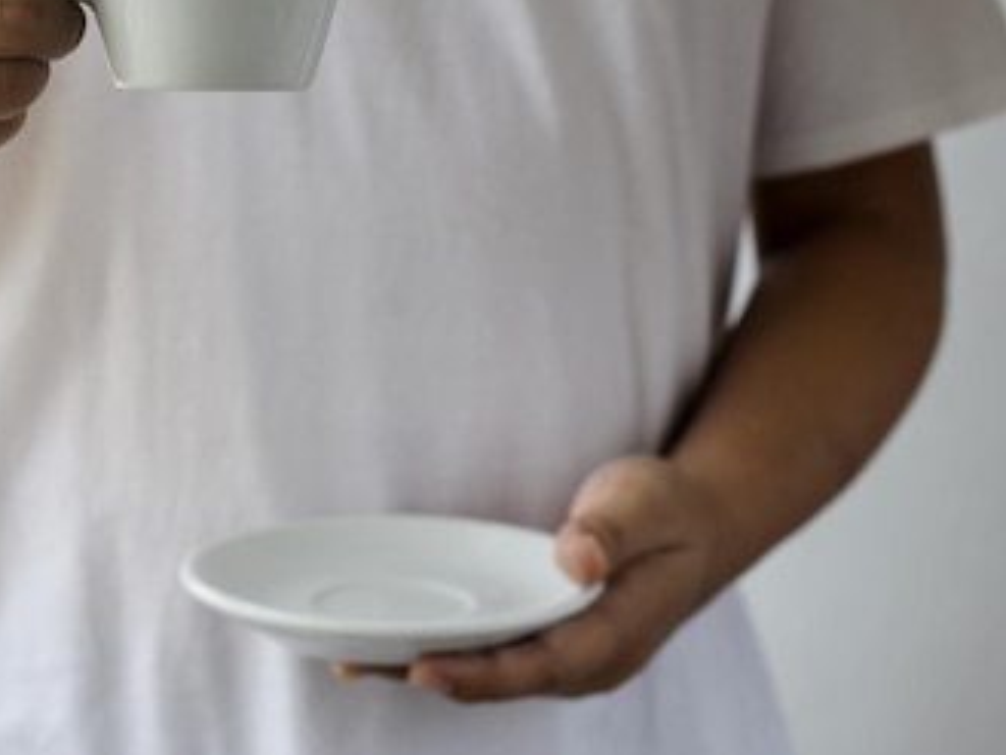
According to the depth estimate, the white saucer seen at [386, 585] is 1.21 meters from the camera.
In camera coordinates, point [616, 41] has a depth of 1.29 meters.
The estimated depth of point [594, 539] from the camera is 1.20 meters.
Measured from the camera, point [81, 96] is 1.23 meters away.
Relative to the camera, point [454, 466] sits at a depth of 1.27 meters.
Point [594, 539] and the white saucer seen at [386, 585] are 0.08 meters apart.
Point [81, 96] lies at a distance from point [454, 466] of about 0.20 meters.
